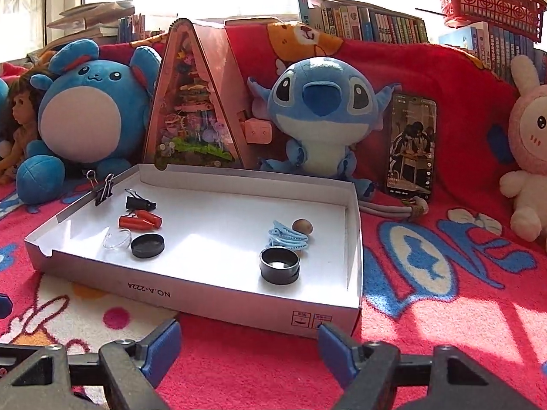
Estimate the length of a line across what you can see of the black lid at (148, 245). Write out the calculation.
Physical span ≈ 3.3 cm
Edge pixels: (130, 249), (164, 242)
Span in pixels = √((164 − 130)² + (249 − 242)²) = 35 px
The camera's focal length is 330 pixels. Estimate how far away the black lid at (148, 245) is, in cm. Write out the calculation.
Depth = focal length × physical span / span in pixels = 330 × 3.3 / 35 = 31.1 cm
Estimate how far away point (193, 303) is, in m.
0.23
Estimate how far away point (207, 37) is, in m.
0.38
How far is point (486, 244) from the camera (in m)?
0.32
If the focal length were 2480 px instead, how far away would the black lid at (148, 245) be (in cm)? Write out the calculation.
Depth = focal length × physical span / span in pixels = 2480 × 3.3 / 35 = 233.8 cm
